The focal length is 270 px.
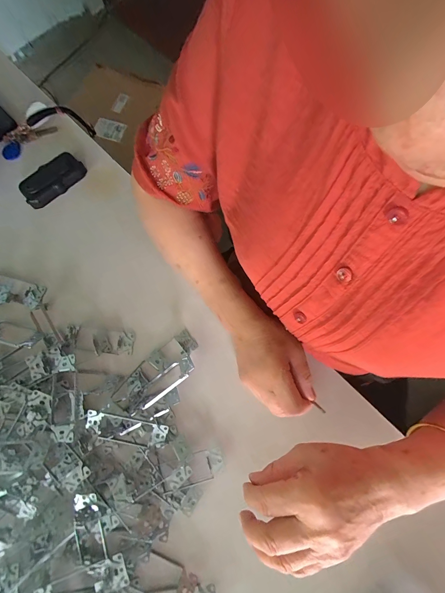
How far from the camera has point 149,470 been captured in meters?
0.334

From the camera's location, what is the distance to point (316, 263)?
0.237 meters

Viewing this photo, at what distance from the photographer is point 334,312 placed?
0.798ft

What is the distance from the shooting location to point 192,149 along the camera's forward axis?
11.06 inches

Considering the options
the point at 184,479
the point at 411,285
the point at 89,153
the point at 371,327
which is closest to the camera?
the point at 411,285

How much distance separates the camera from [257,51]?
0.197m

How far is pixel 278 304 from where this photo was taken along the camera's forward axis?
0.281 meters

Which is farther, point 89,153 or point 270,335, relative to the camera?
point 89,153

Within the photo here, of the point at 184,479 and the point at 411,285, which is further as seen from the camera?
the point at 184,479

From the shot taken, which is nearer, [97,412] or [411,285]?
[411,285]

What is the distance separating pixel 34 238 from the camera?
0.439 meters

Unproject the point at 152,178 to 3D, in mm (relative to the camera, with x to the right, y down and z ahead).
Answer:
(-85, -140, 321)

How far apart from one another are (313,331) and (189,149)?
0.743ft

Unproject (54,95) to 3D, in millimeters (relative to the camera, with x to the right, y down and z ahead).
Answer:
(-948, -1127, 1504)

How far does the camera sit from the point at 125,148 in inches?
38.72

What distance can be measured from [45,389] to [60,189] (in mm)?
325

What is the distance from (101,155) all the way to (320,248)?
0.457m

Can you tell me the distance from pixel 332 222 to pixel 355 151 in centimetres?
5.0

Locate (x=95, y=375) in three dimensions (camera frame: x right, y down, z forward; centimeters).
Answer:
(-18.6, 11.6, 37.5)

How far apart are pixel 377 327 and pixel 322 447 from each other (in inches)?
5.37

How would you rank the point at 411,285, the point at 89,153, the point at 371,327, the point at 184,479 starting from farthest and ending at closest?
1. the point at 89,153
2. the point at 184,479
3. the point at 371,327
4. the point at 411,285

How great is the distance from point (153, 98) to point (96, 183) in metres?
0.839

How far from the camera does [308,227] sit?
226 millimetres
